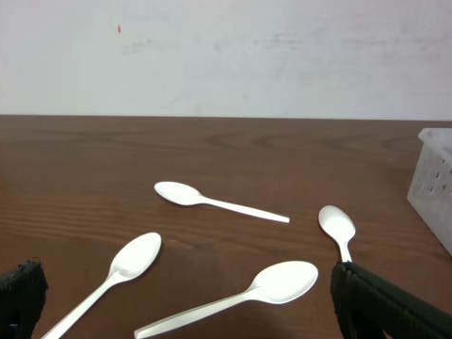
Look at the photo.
For the white basket at (444,197) to be deleted by the crop, which half of the frame should be trimmed off, left or right? Answer: right
To drag the white basket at (444,197) away from the centre of the photo, which way should it be pulled, right or left? Answer: right
